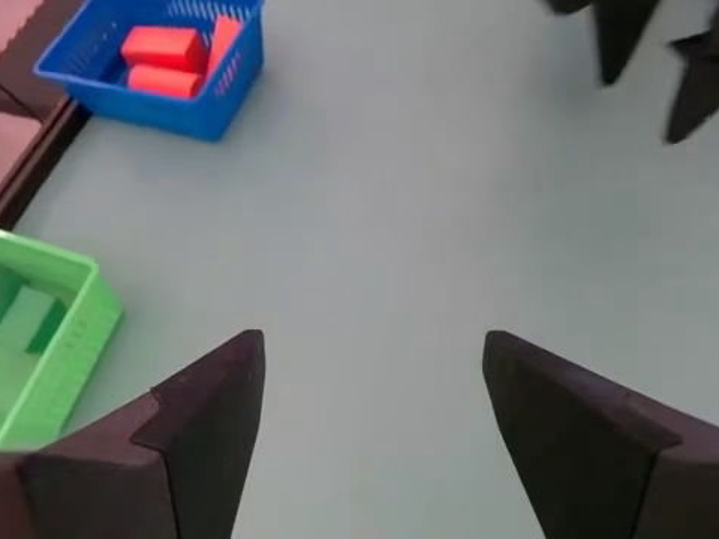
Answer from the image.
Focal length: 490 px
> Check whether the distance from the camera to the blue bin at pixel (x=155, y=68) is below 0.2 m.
no
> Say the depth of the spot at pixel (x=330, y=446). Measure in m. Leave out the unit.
0.275
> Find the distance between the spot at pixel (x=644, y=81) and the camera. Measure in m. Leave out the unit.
0.351
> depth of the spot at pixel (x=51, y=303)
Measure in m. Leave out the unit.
0.309
